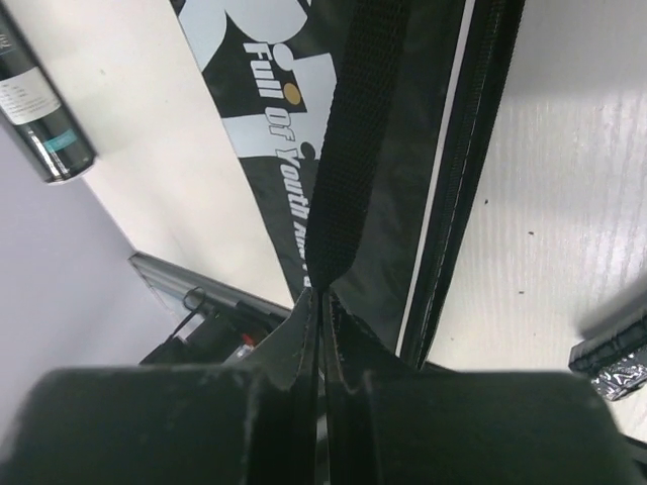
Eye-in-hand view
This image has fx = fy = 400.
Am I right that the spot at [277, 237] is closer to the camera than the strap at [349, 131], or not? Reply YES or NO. NO
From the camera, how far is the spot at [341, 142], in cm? 11.7 centimetres
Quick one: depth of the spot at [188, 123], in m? 0.317 metres
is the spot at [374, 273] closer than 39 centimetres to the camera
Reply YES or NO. YES
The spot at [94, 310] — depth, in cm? 73.0 centimetres
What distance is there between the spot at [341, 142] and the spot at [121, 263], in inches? 29.6 inches
